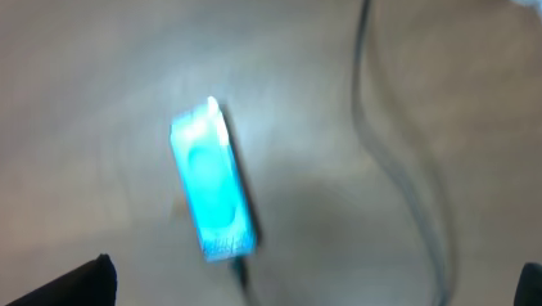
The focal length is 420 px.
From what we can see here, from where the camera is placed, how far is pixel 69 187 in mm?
552

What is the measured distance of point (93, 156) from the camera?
524 mm

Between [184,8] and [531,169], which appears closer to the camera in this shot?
[531,169]

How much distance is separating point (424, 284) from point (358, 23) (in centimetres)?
22.2

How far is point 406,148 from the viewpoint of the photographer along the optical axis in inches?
13.00

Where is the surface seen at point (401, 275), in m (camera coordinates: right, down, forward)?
(0.110, 0.103, 0.345)

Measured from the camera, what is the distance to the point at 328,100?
360 mm

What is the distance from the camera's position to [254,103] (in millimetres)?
399

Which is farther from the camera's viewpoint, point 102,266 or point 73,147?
point 73,147

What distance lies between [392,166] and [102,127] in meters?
0.345

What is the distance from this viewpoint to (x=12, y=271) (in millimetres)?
637

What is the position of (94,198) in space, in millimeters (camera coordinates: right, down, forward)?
(-211, 54, 531)

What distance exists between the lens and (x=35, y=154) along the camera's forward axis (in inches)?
22.91

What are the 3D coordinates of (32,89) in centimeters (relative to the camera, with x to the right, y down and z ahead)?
(-30.7, -8.4, 57.0)

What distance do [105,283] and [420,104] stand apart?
0.279m

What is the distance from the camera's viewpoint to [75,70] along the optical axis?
524 millimetres

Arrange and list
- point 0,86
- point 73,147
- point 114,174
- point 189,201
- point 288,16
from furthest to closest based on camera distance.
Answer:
point 0,86 → point 73,147 → point 114,174 → point 189,201 → point 288,16

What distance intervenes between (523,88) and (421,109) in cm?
7.5

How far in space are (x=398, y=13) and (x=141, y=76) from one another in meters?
0.286

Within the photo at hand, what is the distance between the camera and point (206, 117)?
0.421m

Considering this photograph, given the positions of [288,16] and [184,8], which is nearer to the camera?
[288,16]

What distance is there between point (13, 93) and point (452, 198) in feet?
1.873

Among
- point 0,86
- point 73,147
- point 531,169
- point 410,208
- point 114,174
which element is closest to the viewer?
point 531,169
